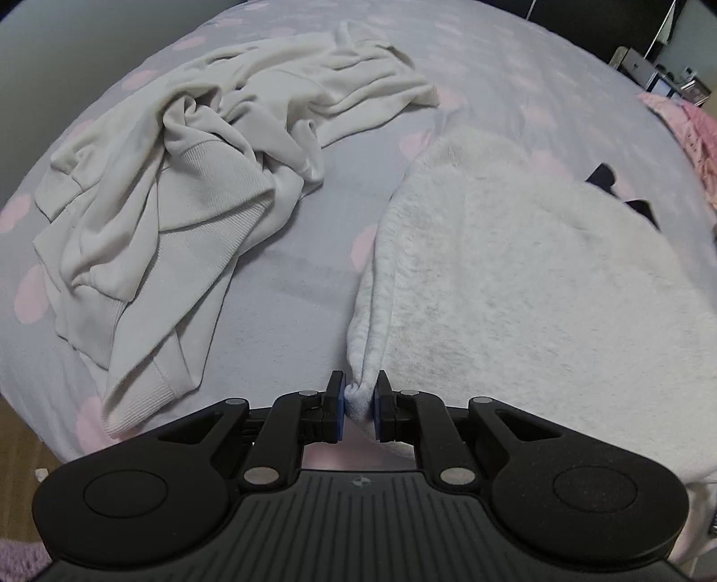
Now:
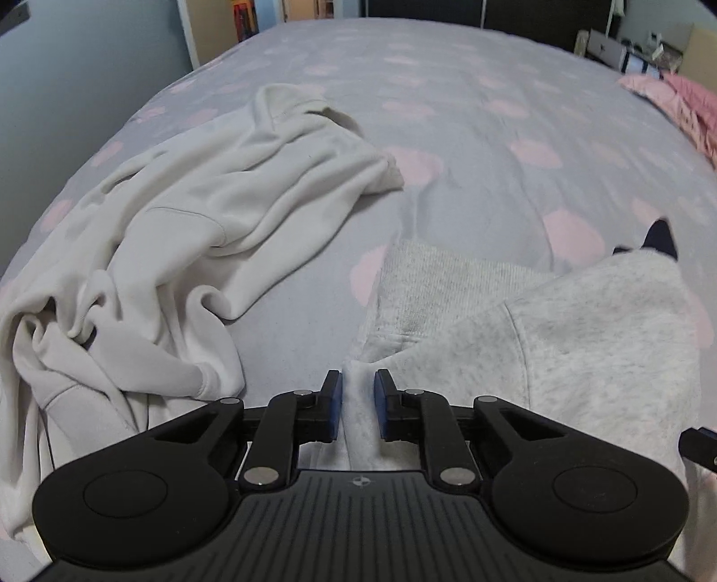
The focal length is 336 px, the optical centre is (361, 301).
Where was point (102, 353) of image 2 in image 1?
[245, 127]
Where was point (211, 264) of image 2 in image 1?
[309, 112]
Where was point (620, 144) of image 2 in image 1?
[614, 134]
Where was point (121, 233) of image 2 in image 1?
[244, 80]
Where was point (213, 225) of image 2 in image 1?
[318, 87]
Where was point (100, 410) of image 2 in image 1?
[236, 156]
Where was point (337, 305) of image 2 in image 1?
[388, 154]
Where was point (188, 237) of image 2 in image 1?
[304, 89]
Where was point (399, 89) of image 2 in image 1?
[443, 49]
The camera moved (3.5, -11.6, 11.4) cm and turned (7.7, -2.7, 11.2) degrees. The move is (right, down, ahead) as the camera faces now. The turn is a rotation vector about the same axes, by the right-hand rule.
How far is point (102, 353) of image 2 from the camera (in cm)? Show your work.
In image 1: (245, 127)
Lens distortion: too large to triangulate
Estimated depth ≈ 14.0 cm
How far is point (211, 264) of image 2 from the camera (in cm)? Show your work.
In image 1: (309, 112)
Lens distortion: too large to triangulate
Estimated depth ≈ 22.2 cm
